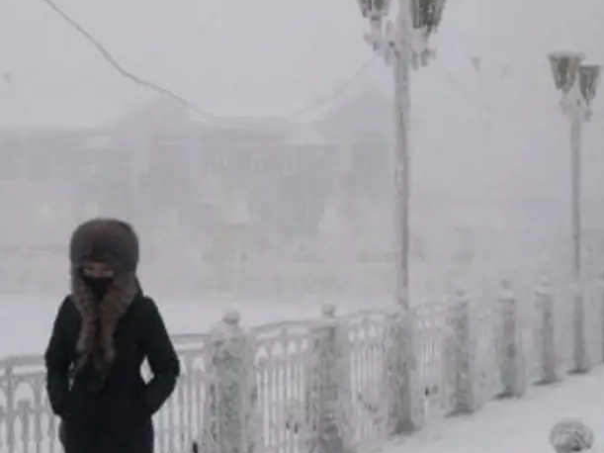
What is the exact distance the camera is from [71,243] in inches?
240

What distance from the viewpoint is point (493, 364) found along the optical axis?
50.6ft

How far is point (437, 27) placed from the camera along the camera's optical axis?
594 inches

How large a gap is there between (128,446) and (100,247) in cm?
94

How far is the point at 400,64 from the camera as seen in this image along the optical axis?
14.0 metres

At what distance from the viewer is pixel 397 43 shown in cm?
1411

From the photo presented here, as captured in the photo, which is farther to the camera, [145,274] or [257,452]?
[145,274]

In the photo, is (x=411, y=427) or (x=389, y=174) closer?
(x=411, y=427)

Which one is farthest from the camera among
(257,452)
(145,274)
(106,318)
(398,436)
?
(145,274)

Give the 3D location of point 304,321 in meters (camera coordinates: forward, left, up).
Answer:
(11.18, -0.02, -0.82)

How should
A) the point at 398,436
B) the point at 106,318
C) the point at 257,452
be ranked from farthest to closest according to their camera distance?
the point at 398,436, the point at 257,452, the point at 106,318

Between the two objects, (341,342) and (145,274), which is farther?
(145,274)

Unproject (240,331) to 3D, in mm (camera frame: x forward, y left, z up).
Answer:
(9532, 455, -775)

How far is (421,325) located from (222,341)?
457 centimetres

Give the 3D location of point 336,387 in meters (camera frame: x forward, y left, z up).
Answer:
(11.16, -0.29, -1.38)

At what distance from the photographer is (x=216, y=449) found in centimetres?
939

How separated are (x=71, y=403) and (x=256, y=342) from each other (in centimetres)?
399

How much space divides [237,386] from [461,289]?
6198mm

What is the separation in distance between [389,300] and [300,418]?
3406 cm

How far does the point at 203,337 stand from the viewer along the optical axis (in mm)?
9482

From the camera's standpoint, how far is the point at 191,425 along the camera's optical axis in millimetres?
9247

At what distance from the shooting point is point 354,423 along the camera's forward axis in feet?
37.9

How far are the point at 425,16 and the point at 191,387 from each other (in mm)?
6696
